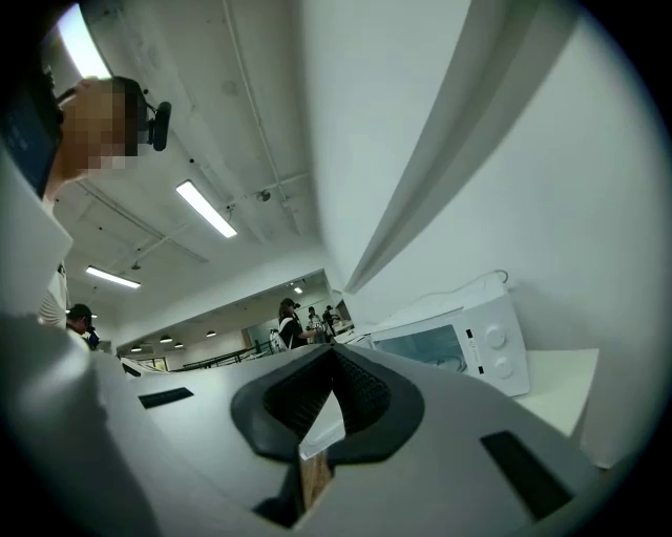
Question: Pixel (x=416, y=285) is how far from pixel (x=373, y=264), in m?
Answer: 0.65 m.

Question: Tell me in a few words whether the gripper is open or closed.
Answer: Partly open, tips close together.

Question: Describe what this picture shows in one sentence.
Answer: A fisheye view past a gripper's dark jaws shows a white microwave against a white wall, with several people and ceiling lights in a large indoor room.

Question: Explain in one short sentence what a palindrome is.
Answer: A palindrome is a word or phrase that reads the same forwards and backwards.

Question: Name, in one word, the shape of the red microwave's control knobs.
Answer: White (the microwave isn't red).

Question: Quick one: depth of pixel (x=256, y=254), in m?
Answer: 3.51 m.

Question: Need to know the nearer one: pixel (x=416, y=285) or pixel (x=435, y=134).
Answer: Pixel (x=435, y=134).

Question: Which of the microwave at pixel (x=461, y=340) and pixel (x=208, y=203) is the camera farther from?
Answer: Pixel (x=208, y=203).

